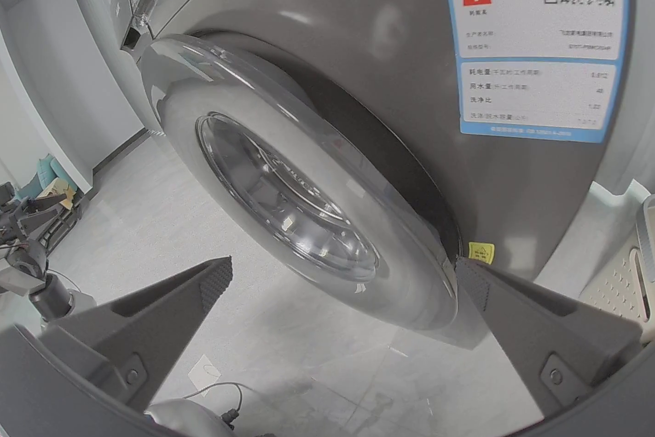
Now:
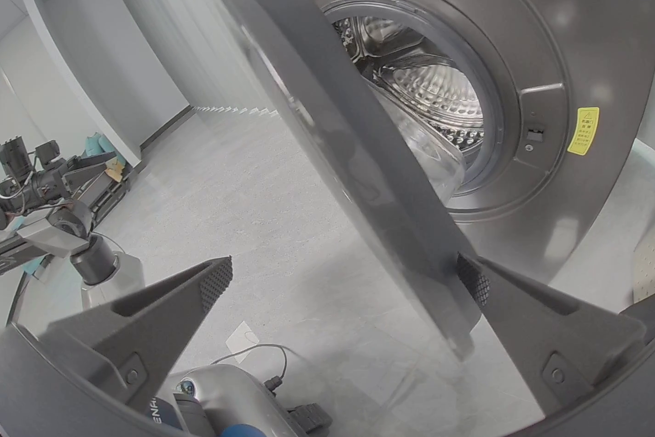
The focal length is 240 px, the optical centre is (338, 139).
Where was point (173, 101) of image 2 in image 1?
[126, 124]
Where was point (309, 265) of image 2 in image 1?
[250, 312]
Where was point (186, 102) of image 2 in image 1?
[141, 125]
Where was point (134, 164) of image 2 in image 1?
[86, 190]
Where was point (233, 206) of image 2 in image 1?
[179, 245]
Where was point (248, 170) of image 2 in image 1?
[196, 205]
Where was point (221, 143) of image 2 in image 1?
[172, 173]
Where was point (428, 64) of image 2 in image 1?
hidden
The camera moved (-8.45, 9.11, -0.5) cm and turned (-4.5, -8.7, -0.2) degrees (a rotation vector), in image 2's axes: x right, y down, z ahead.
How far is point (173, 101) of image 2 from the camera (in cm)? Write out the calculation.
Same point in image 1: (126, 124)
Lens distortion: too large to triangulate
Depth by eye ≈ 294.2 cm
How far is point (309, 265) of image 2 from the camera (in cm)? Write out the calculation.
Same point in image 1: (250, 312)
Lens distortion: too large to triangulate
Depth by eye ≈ 71.5 cm
